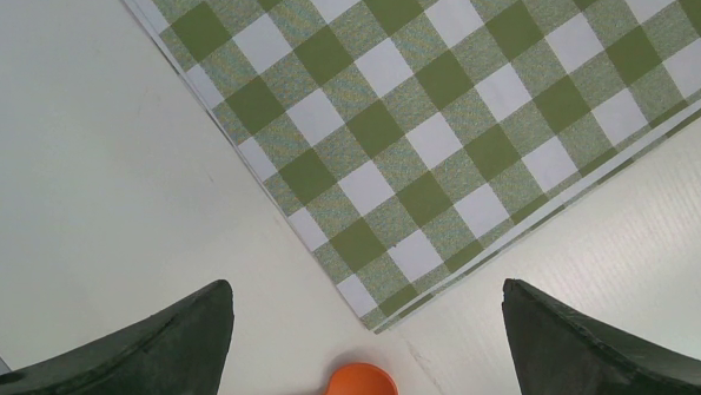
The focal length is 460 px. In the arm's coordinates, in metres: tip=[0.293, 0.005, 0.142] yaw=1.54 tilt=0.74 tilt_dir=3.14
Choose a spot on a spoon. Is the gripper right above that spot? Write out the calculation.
Spoon: at (361, 393)
Where the gripper would land: (374, 236)
Offset right in the picture ≈ -0.009 m
Offset up in the picture ≈ -0.098 m
Picture right, in the arm's axes = (cos(yaw), sin(yaw)) = (cos(1.54), sin(1.54)) = (0.031, 1.000)
Picture up, in the arm's axes = (-sin(yaw), cos(yaw)) = (-1.000, 0.031)
Move = offset right × picture right + offset up × picture up = -0.009 × (0.031, 1.000) + (-0.098) × (-1.000, 0.031) = (0.098, -0.012) m
Target = tip + move = (0.293, 0.005) + (0.098, -0.012) = (0.391, -0.007) m
Distance to move = √(0.098² + (-0.012)²) = 0.099 m
Lined up (within 0.02 m)? 0.099 ≥ 0.02, so no
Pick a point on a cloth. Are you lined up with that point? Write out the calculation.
Cloth: at (421, 101)
Where the gripper would land: (374, 236)
Offset right in the picture ≈ 0.028 m
Offset up in the picture ≈ 0.079 m
Picture right, in the arm's axes = (cos(yaw), sin(yaw)) = (cos(1.54), sin(1.54)) = (0.031, 1.000)
Picture up, in the arm's axes = (-sin(yaw), cos(yaw)) = (-1.000, 0.031)
Move = offset right × picture right + offset up × picture up = 0.028 × (0.031, 1.000) + 0.079 × (-1.000, 0.031) = (-0.078, 0.030) m
Target = tip + move = (0.293, 0.005) + (-0.078, 0.030) = (0.215, 0.035) m
Distance to move = √((-0.078)² + 0.030²) = 0.084 m
Lined up (within 0.02 m)? 0.084 ≥ 0.02, so no
